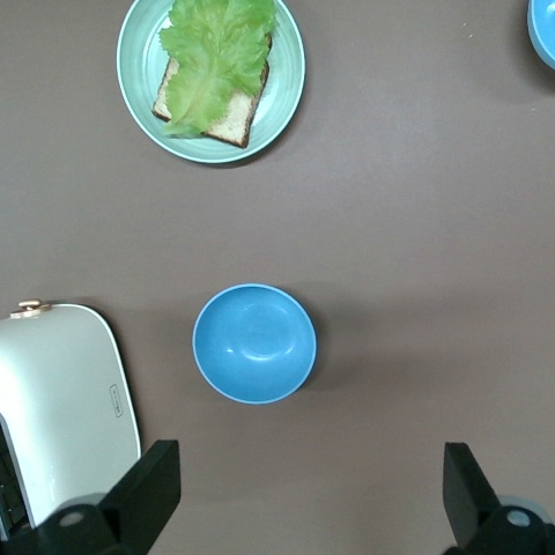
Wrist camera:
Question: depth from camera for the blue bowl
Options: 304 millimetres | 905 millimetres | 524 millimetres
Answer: 524 millimetres

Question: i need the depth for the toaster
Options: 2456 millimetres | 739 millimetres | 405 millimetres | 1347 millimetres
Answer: 405 millimetres

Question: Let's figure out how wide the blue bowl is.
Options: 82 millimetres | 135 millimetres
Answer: 135 millimetres

